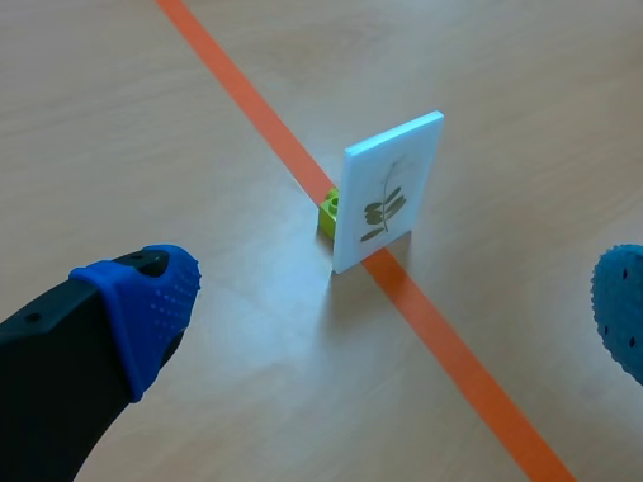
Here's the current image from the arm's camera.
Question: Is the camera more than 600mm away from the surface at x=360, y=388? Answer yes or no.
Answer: No.

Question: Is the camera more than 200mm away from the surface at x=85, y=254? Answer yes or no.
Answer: Yes.

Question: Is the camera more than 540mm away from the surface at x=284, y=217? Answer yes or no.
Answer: No.

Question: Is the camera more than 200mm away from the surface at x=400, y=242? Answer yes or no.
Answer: Yes.

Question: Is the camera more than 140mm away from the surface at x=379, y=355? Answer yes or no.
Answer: Yes.

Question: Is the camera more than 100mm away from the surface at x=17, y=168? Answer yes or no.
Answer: Yes.

